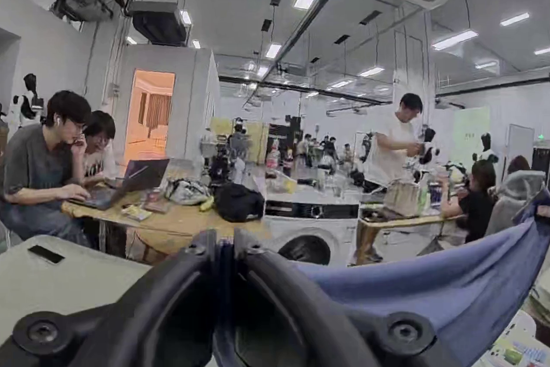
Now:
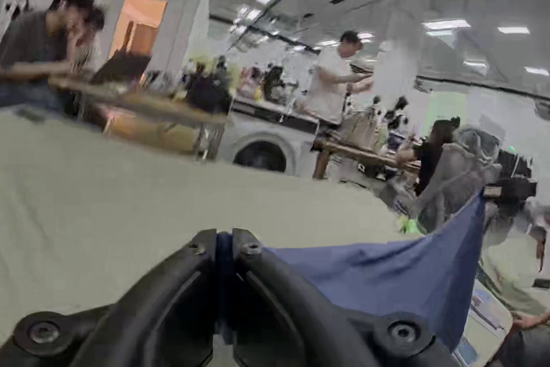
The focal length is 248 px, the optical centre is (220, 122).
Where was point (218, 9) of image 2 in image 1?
[226, 70]
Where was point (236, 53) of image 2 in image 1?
[250, 109]
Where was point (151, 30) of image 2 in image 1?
[165, 100]
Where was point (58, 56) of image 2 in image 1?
[65, 172]
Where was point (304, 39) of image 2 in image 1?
[316, 84]
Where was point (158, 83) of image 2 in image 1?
[181, 193]
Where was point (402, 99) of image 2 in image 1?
[428, 129]
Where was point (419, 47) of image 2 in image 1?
[432, 68]
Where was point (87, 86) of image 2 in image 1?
[105, 213]
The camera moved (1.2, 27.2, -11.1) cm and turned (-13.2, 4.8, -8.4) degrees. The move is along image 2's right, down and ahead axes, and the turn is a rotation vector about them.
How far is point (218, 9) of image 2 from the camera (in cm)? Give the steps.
Match in image 1: (226, 70)
Lens distortion: too large to triangulate
Depth ≈ 789.9 cm
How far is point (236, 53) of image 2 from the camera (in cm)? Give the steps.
Match in image 1: (250, 109)
Lens distortion: small
Without the rotation = (250, 109) rotated by (13.2, -4.8, 8.4) degrees = (236, 54)
Shift in y = 54 − 53 = 1 px, too small to triangulate
Depth ≈ 830.3 cm
